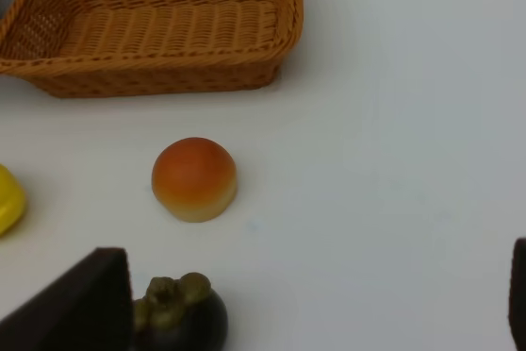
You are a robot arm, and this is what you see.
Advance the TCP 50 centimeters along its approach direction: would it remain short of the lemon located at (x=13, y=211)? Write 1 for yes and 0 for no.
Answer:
0
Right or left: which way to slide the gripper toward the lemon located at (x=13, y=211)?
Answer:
left
